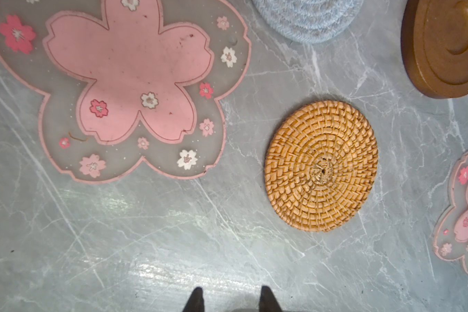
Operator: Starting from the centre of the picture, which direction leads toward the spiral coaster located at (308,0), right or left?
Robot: right
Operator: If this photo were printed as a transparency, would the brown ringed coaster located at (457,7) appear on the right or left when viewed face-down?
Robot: left
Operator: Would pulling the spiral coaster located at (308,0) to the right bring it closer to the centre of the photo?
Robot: no
